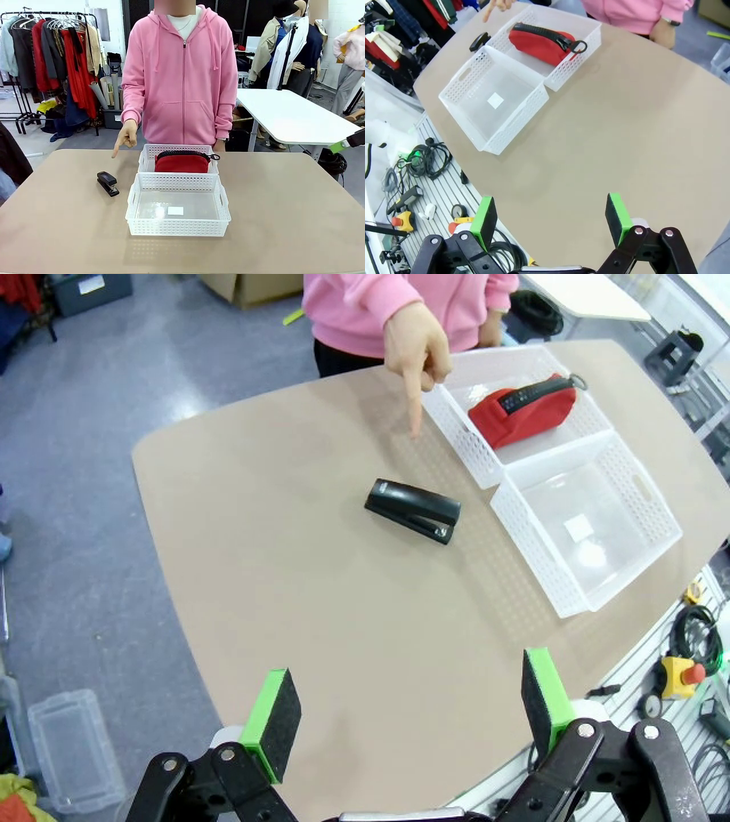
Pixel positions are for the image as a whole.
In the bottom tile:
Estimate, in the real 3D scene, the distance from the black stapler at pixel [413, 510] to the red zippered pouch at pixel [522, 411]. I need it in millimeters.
229 millimeters.
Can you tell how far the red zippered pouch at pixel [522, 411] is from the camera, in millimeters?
538 millimeters.
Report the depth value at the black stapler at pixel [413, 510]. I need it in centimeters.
50.0 centimeters.
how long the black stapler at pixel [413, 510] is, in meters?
0.111 meters.
